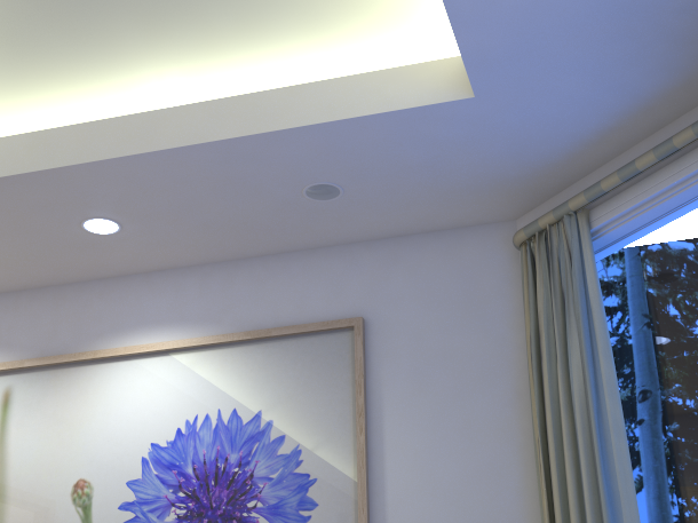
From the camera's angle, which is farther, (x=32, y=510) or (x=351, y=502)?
(x=32, y=510)

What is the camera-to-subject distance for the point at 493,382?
340 centimetres

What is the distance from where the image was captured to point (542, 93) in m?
2.86

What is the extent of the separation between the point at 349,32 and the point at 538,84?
62cm

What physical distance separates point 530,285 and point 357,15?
1.05 meters

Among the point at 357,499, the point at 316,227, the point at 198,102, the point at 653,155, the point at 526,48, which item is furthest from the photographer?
the point at 316,227

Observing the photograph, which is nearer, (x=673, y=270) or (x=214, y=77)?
(x=673, y=270)

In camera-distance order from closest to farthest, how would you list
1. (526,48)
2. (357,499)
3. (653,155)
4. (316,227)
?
(526,48) < (653,155) < (357,499) < (316,227)

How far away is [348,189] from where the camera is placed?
11.1 ft

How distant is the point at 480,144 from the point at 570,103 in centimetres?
33

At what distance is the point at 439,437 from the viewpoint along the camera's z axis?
3383 millimetres

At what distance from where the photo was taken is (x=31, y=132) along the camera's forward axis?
3.30m

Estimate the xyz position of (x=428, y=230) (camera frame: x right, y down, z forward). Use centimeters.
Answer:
(29, -11, 368)

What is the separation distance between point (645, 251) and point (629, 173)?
10.4 inches

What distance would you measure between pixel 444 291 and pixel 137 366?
1180 millimetres

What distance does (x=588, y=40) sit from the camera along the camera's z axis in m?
2.64

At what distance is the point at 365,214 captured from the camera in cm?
355

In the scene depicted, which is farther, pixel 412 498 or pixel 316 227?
pixel 316 227

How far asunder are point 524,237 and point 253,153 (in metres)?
0.96

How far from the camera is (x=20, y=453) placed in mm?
3816

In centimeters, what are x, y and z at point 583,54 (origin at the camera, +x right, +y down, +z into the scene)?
(63, -56, 269)

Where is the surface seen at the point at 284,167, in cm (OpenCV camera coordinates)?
(-20, -30, 324)

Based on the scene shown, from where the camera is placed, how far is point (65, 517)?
3.66 m
